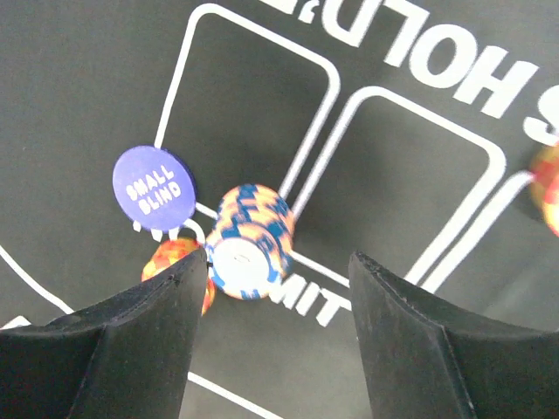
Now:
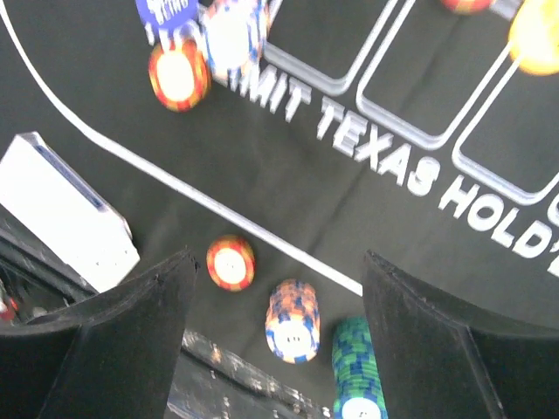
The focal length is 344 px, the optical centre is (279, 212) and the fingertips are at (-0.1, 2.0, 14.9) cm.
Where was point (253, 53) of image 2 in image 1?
[274, 274]
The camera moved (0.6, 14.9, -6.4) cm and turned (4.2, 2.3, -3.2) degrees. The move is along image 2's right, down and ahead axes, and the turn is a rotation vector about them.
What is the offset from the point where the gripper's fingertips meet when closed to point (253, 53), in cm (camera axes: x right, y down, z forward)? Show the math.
Same point in image 1: (274, 274)
Lens distortion: small
With the camera's turn undone = (274, 274) rotated by (-4.2, -2.3, 3.2) degrees = (256, 300)
Parallax in y = 300 − 53 = 247 px
Pixels from centre = 300 − 212 = 88 px
Depth = (focal length × move down − pixels from centre × move ahead) ÷ parallax = (344 × 14.9 − 88 × (-6.4)) ÷ 247 = (5125.6 − (-563.2)) ÷ 247 = 5688.8 ÷ 247 = 23.0 cm
Right of the camera = (x − centre x) × depth ÷ focal length = (253 − 279) × 23.0 ÷ 344 = -1.7 cm
Down from the camera = (y − centre y) × depth ÷ focal length = (53 − 212) × 23.0 ÷ 344 = -10.6 cm
Offset = (right, down, depth) − fingertips = (-1.7, -10.6, 23.0) − (-0.1, 2.0, 14.9) = (-1.6, -12.6, 8.1) cm
Between the fingers? no
